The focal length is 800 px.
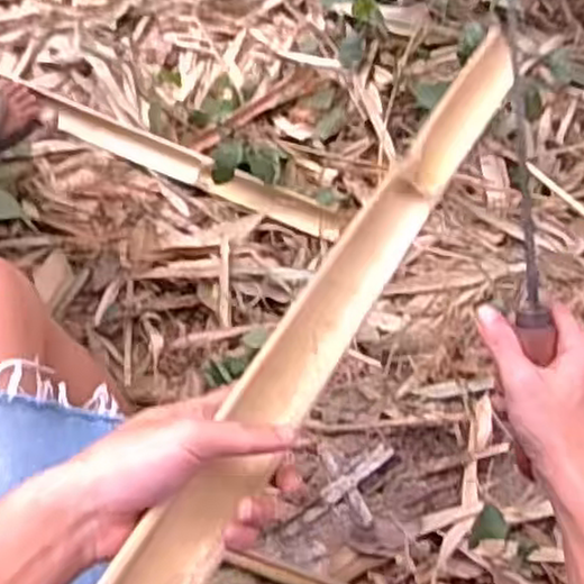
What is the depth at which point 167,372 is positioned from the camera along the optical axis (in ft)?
3.614

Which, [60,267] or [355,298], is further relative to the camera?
[60,267]

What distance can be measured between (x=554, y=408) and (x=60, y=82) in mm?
1180

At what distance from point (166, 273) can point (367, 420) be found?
390 mm

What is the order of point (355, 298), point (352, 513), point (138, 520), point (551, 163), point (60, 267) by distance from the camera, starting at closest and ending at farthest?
point (138, 520) < point (355, 298) < point (352, 513) < point (60, 267) < point (551, 163)

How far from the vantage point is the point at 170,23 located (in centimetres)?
147.6

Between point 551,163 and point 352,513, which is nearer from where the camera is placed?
point 352,513

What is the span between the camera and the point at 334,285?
1.853 feet

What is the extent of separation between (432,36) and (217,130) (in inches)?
19.00

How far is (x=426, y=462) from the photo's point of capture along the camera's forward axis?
1.009 meters

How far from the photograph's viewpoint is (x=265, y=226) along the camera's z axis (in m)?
1.252

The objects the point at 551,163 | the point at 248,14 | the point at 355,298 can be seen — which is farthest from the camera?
the point at 248,14

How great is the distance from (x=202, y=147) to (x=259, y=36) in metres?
0.277

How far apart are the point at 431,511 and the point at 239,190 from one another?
58.1cm

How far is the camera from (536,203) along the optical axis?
1.310 m

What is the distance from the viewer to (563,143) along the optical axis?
1.373 m

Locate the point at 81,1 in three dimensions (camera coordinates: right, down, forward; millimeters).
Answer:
(-383, -529, 1475)

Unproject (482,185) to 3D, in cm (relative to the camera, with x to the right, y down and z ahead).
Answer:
(31.3, -17.4, 130.4)

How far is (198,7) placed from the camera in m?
1.498

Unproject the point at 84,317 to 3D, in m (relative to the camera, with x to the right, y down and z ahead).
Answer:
(-0.299, 0.037, 1.162)

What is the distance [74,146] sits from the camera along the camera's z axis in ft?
4.464

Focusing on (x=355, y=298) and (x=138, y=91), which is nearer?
(x=355, y=298)

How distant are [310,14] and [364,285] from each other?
1059mm
